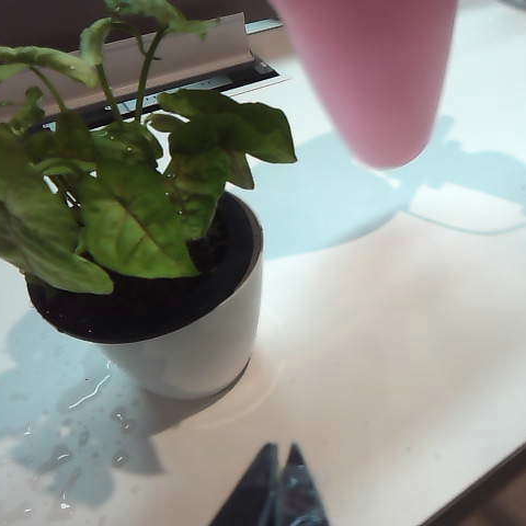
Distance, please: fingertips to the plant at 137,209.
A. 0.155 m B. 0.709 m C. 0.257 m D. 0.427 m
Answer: A
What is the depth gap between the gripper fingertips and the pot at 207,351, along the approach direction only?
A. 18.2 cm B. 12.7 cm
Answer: A
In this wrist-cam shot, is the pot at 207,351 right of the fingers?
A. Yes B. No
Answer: B
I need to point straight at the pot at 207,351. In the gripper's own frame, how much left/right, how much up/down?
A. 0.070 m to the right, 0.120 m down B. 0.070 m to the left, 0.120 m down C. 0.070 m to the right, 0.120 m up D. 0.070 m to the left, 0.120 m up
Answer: B
